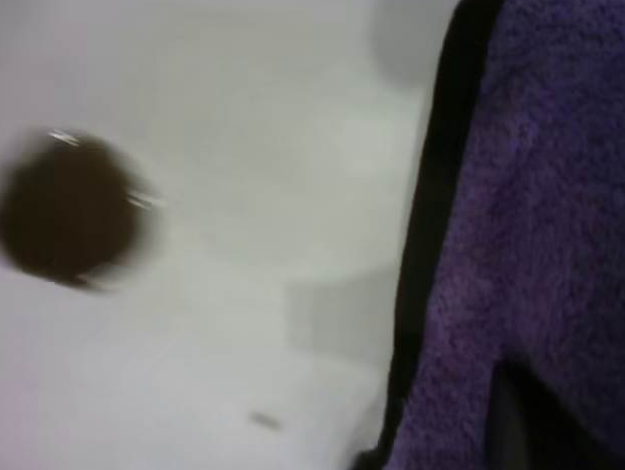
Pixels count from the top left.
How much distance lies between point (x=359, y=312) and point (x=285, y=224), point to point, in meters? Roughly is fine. 0.04 meters.
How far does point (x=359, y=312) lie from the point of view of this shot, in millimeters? 188 millimeters.
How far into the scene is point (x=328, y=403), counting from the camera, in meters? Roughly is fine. 0.20 meters.
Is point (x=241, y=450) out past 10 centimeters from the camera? Yes.
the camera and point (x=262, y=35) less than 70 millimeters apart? No.
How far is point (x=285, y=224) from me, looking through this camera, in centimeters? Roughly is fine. 18 centimeters.
